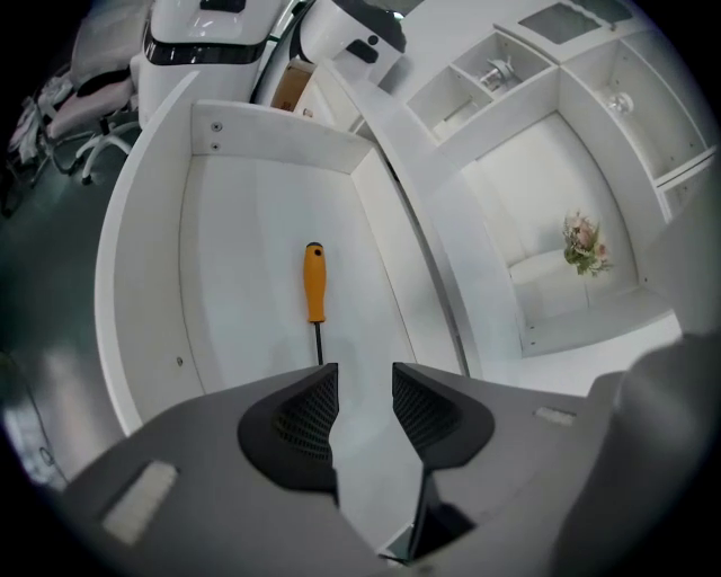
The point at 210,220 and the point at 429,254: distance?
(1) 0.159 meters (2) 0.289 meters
2
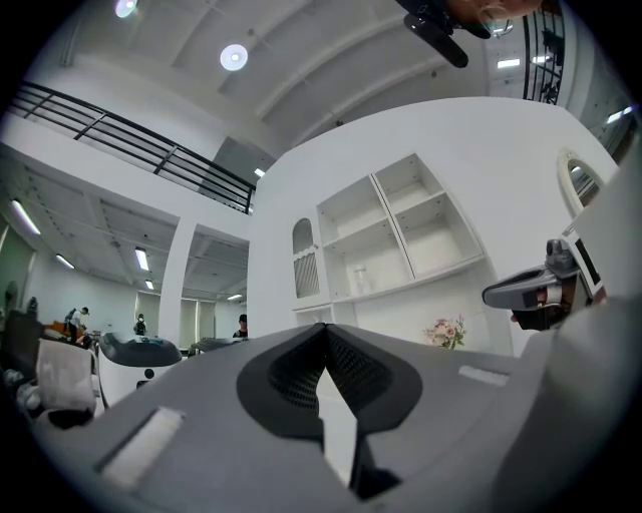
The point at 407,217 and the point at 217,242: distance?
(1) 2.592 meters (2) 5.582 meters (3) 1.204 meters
1
